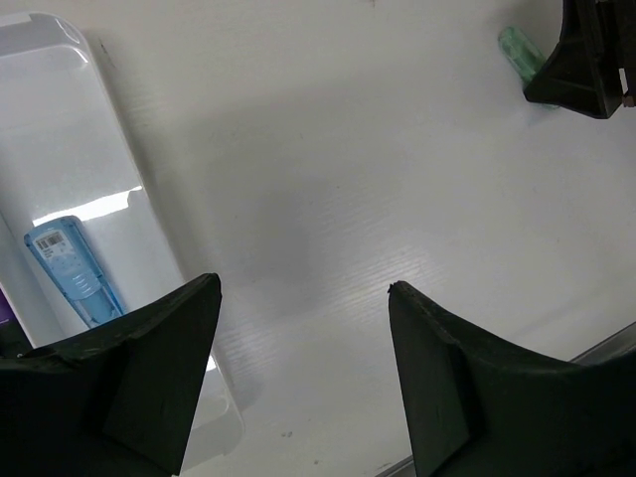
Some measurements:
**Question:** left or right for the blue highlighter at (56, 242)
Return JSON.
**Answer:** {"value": "left"}

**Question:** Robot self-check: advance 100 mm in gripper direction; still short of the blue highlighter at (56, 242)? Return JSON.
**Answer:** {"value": false}

